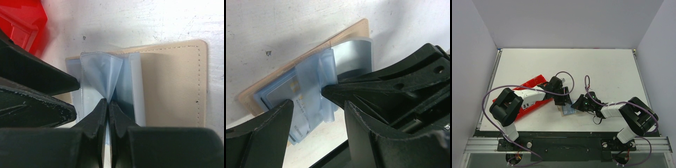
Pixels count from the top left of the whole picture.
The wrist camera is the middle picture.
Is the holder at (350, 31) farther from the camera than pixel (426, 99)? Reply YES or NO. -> YES
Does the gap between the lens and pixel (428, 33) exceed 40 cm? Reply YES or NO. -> NO
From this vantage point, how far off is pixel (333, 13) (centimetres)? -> 15
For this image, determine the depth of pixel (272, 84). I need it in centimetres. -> 13
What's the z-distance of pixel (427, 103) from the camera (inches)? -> 6
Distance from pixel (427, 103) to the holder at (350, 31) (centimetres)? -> 11
